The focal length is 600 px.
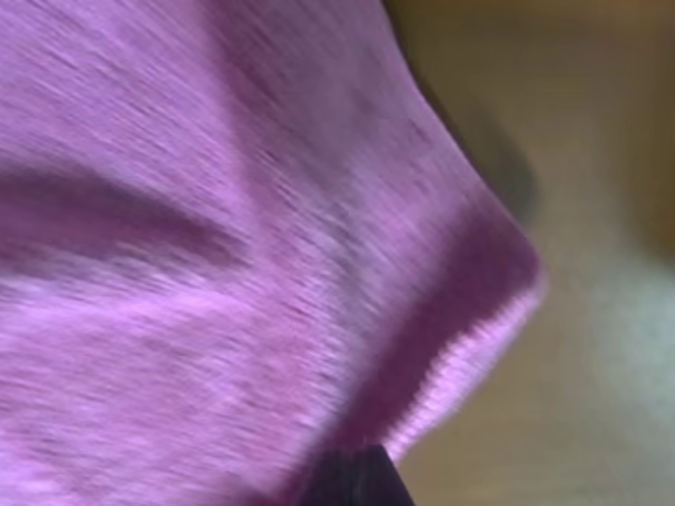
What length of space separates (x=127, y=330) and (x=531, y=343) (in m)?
0.11

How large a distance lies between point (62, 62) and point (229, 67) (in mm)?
31

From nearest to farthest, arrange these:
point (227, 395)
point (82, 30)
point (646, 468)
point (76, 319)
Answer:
point (82, 30)
point (76, 319)
point (227, 395)
point (646, 468)

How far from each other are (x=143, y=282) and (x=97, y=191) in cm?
2.2

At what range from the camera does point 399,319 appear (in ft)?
0.52

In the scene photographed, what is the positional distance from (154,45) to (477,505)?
18.0 cm

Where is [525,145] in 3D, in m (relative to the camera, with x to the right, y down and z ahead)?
(0.046, -0.026, 0.147)

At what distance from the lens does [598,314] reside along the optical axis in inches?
7.04

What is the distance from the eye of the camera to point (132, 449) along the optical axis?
160 millimetres

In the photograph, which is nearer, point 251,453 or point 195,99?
point 195,99

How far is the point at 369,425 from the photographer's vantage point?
17.1 cm

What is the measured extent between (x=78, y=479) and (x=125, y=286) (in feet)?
0.21

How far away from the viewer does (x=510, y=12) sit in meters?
0.13

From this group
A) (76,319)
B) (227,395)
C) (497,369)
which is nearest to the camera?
(76,319)

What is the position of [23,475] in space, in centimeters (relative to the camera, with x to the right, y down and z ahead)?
(-8.2, 5.8, 15.6)

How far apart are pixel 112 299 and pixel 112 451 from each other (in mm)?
50

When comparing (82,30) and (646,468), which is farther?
(646,468)

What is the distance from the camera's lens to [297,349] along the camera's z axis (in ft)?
0.51

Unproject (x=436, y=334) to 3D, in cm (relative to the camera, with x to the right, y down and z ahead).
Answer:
(2.7, 2.2, 16.0)

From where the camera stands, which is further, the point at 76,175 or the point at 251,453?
the point at 251,453

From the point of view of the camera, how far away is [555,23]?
0.13 metres

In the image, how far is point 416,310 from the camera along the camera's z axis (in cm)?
15.9

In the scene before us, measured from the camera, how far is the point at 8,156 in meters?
0.12
